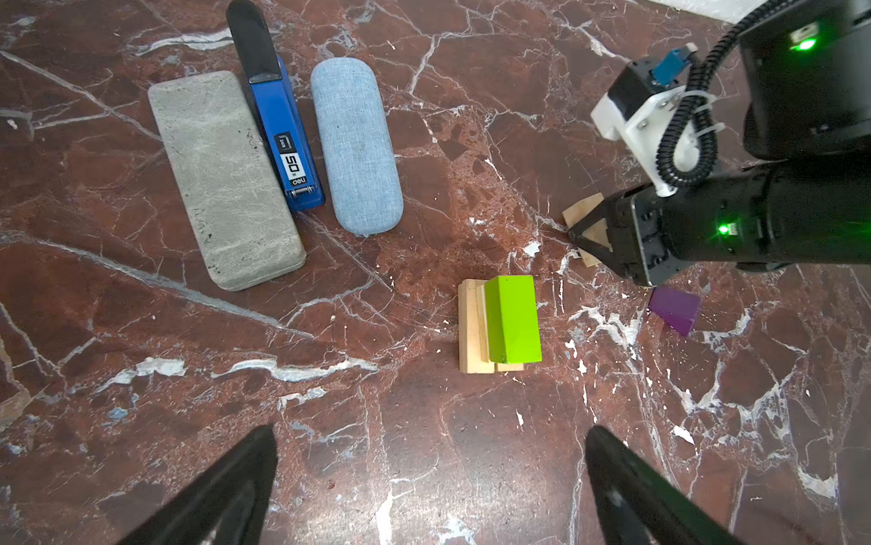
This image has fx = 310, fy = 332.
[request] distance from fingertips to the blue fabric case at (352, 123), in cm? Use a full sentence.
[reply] The blue fabric case at (352, 123) sits 25.1 cm from the gripper's fingertips.
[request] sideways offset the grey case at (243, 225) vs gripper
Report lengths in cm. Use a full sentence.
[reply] The left/right gap between the gripper fingers and the grey case at (243, 225) measures 14.2 cm left.
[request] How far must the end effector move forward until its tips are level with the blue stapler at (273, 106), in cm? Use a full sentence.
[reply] In the gripper's forward direction, the gap from the tips to the blue stapler at (273, 106) measures 21.3 cm.
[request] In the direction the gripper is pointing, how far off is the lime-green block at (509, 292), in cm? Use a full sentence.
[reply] Along the gripper's pointing direction, the lime-green block at (509, 292) lies ahead of the fingertips by 13.7 cm.
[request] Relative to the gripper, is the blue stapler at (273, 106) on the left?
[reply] Yes
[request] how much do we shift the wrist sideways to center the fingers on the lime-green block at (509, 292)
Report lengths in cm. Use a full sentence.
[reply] Lining my fingers up with the lime-green block at (509, 292) takes a sideways move of 5.9 cm right.
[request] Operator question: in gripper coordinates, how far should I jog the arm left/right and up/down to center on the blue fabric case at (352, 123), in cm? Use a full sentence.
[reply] The alignment correction needed for the blue fabric case at (352, 123) in the end effector's frame is 6.7 cm left and 7.6 cm up.
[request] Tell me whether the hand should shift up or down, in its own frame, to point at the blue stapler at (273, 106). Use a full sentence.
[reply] To aim directly at the blue stapler at (273, 106), the end effector must shift, in its own frame, up.
